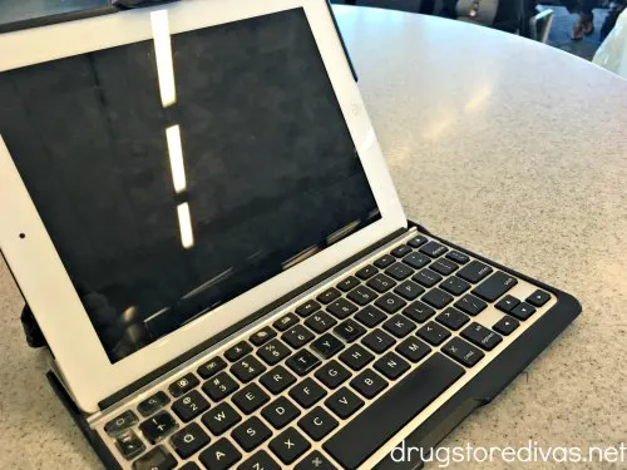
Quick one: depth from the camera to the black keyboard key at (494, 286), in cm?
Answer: 54.9 centimetres.
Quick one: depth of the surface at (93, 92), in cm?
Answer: 50.5 centimetres.
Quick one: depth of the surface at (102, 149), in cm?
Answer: 50.6 centimetres.
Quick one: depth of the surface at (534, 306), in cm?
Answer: 53.7 centimetres.
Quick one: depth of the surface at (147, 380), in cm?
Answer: 49.4 centimetres.
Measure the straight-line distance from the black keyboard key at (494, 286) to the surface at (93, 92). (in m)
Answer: 0.263 metres.
